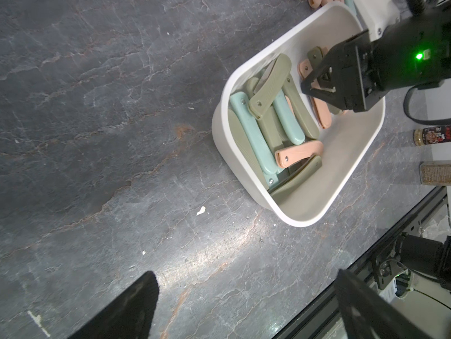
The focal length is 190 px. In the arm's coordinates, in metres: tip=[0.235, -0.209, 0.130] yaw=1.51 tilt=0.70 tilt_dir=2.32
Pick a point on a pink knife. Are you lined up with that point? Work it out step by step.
Pink knife: pixel (321, 114)
Going straight down, the gripper lands at: (187, 224)
Offset right in the picture ≈ 0.199 m
Offset up in the picture ≈ 0.136 m
Picture right, in the arm's axes = (cos(yaw), sin(yaw)) = (cos(1.51), sin(1.51)) = (0.061, 0.998)
Picture up, in the arm's axes = (-sin(yaw), cos(yaw)) = (-0.998, 0.061)
Move = offset right × picture right + offset up × picture up = 0.199 × (0.061, 0.998) + 0.136 × (-0.998, 0.061) = (-0.124, 0.207) m
Target = tip + move = (0.235, -0.209) + (-0.124, 0.207) = (0.111, -0.002) m
Length of the move = √((-0.124)² + 0.207²) = 0.241 m
Lined up (within 0.02 m)? 0.241 ≥ 0.02, so no
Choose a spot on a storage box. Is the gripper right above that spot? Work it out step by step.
Storage box: pixel (305, 205)
Going straight down, the gripper lands at: (187, 224)
Offset right in the picture ≈ 0.125 m
Offset up in the picture ≈ 0.015 m
Picture right, in the arm's axes = (cos(yaw), sin(yaw)) = (cos(1.51), sin(1.51)) = (0.061, 0.998)
Picture up, in the arm's axes = (-sin(yaw), cos(yaw)) = (-0.998, 0.061)
Move = offset right × picture right + offset up × picture up = 0.125 × (0.061, 0.998) + 0.015 × (-0.998, 0.061) = (-0.007, 0.126) m
Target = tip + move = (0.235, -0.209) + (-0.007, 0.126) = (0.228, -0.083) m
Length of the move = √((-0.007)² + 0.126²) = 0.126 m
Lined up (within 0.02 m)? 0.126 ≥ 0.02, so no
